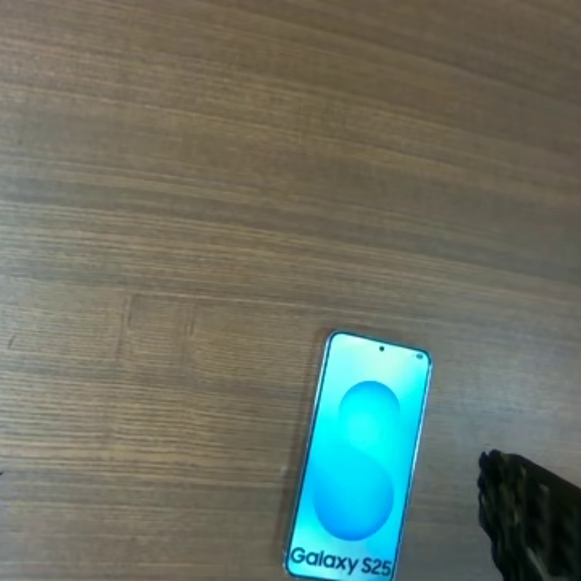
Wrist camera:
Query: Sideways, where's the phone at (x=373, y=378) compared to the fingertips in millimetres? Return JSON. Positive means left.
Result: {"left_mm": -77}
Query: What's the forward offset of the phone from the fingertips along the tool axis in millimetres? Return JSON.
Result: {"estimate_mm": 194}
